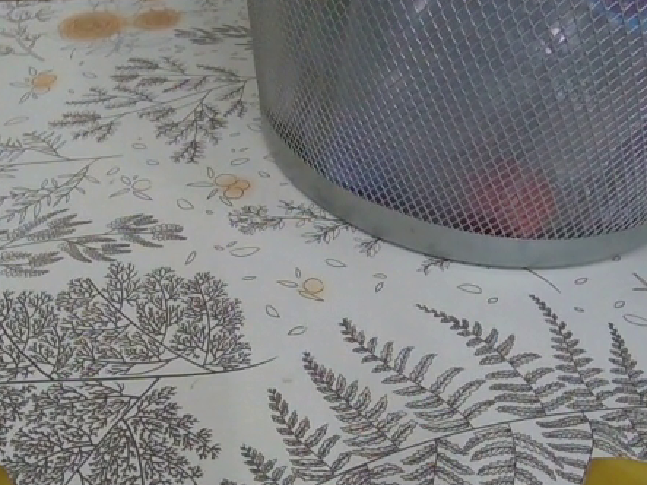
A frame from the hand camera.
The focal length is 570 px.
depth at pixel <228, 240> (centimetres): 23
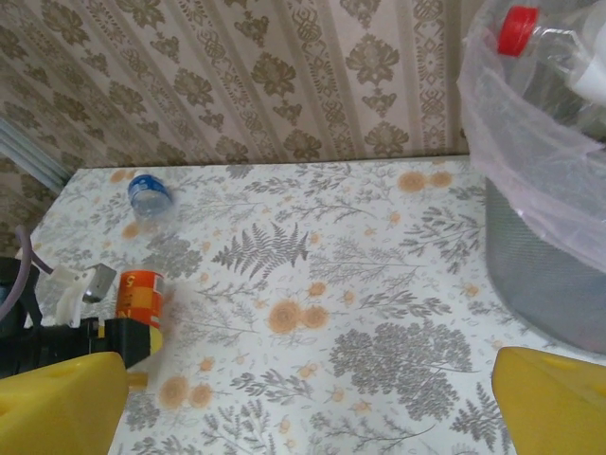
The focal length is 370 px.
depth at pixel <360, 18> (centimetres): 43
